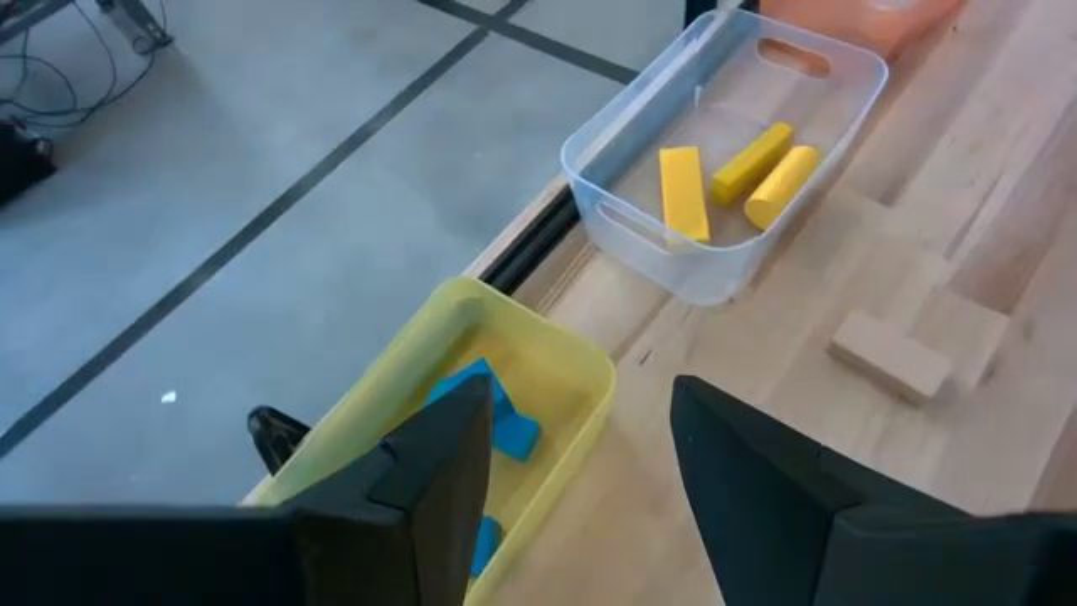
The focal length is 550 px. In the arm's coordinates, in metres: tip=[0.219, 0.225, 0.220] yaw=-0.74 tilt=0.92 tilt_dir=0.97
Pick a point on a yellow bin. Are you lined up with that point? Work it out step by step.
Yellow bin: at (547, 382)
Spot straight below the gripper: (636, 558)
Error right in the image ≈ -0.050 m
Error up in the image ≈ 0.108 m
Image right, in the arm's axes = (cos(yaw), sin(yaw)) = (cos(-0.74), sin(-0.74)) = (0.738, -0.674)
Image up, in the arm's axes = (-sin(yaw), cos(yaw)) = (0.674, 0.738)
Move = error right · image right + error up · image up = -0.050 · (0.738, -0.674) + 0.108 · (0.674, 0.738) = (0.036, 0.113) m
Goal = tip + move = (0.219, 0.225) + (0.036, 0.113) = (0.255, 0.338) m
Distance to move = √(0.036² + 0.113²) = 0.119 m
Lined up (within 0.02 m)? 0.119 ≥ 0.02, so no
